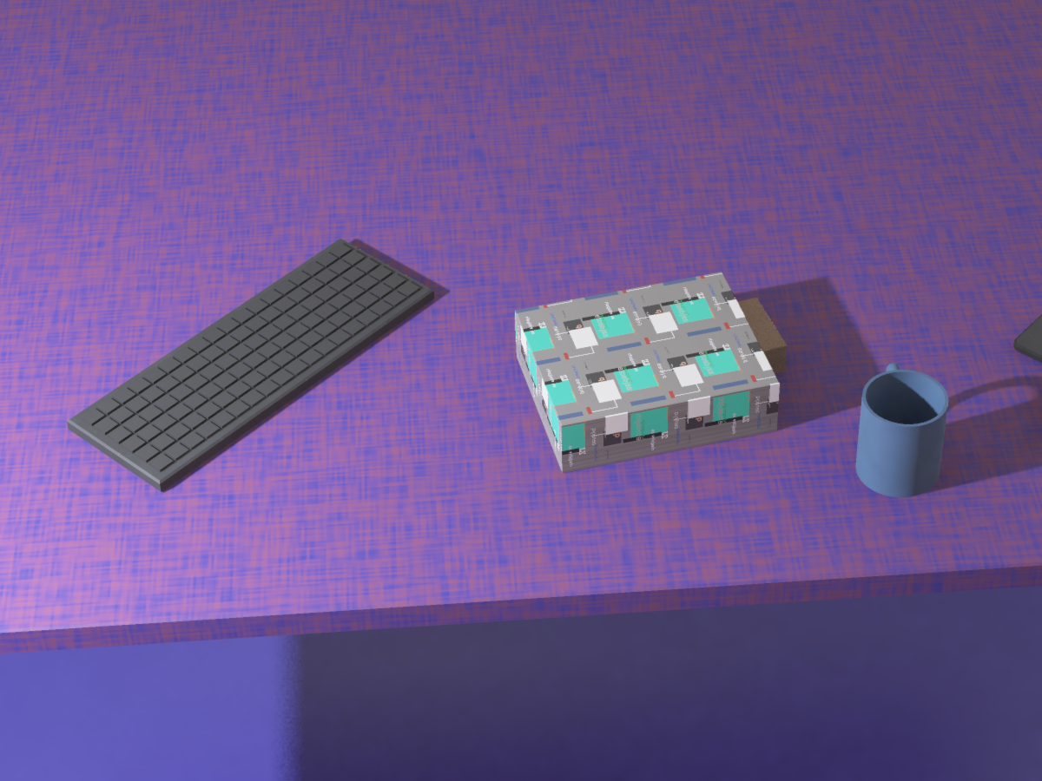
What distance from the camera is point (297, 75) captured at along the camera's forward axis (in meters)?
2.611

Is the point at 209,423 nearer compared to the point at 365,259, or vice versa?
the point at 209,423

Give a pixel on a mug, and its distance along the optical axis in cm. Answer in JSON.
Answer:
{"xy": [901, 432], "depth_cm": 203.5}

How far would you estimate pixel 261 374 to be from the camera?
2.213 metres

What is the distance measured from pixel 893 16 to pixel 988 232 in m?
0.404

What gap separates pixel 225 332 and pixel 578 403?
0.378m

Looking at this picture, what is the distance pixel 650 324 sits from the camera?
2181 millimetres

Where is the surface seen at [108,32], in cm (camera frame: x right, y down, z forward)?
(-47.3, -41.0, 268.6)

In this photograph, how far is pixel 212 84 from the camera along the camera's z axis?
8.535 feet

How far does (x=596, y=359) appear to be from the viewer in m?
2.147

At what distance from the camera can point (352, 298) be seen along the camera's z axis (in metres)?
2.290

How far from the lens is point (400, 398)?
220.3 cm

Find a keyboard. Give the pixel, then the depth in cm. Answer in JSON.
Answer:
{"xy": [248, 364], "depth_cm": 222.1}

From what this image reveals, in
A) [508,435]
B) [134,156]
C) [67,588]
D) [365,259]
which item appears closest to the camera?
[67,588]

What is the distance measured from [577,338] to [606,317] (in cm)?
4.1

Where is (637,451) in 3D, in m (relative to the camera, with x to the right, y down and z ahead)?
(0.106, 0.056, 2.127)

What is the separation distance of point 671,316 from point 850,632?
0.911 metres

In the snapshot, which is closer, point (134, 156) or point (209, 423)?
point (209, 423)

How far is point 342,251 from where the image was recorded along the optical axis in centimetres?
234.5
